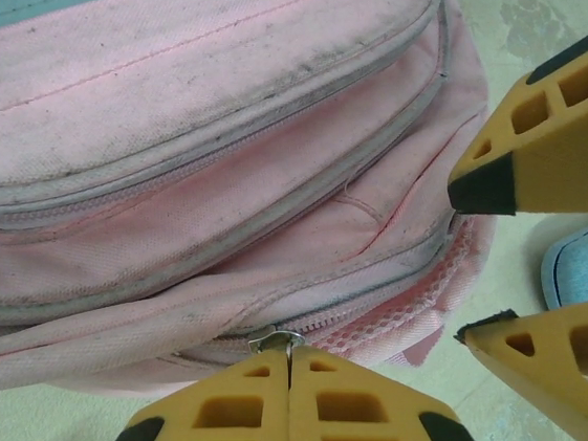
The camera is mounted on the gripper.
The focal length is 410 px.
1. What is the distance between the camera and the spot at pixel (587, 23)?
Around 38.2 cm.
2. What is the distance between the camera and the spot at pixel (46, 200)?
Around 8.9 cm.
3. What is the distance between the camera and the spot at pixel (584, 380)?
Around 7.0 cm.
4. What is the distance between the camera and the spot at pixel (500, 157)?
Around 9.6 cm.
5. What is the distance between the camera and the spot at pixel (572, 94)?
Around 9.1 cm.
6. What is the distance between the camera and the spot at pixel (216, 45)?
Around 11.6 cm.
